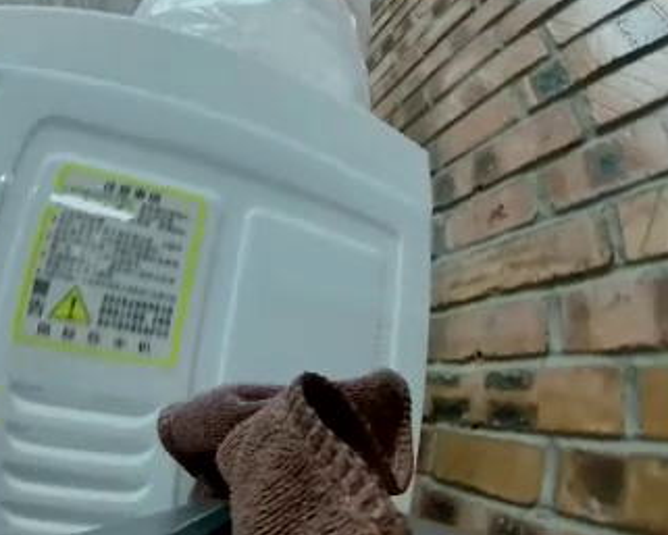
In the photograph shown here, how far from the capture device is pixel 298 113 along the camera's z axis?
6.24 inches

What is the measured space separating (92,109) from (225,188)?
2.55 inches

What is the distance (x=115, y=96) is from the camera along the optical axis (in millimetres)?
109

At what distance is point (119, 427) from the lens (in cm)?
7.8

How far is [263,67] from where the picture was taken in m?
0.16

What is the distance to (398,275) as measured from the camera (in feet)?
0.54

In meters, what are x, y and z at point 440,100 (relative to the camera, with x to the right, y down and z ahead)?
(0.152, -0.237, 0.438)

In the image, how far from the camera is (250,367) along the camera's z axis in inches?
4.32

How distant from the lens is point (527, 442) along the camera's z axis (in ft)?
0.69

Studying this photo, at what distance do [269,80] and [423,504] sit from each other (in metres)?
0.37

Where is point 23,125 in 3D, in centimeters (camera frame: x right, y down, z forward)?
(-11.3, -6.3, 8.5)

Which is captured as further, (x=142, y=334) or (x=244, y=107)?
(x=244, y=107)

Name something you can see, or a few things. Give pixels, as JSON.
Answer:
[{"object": "cloth", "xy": [313, 504]}]

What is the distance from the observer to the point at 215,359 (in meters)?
0.10

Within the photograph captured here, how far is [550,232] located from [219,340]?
0.28 meters

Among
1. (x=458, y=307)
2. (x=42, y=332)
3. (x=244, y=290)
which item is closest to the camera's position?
(x=42, y=332)

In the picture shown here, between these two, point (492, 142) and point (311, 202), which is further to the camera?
point (492, 142)

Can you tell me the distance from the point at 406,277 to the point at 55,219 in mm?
158
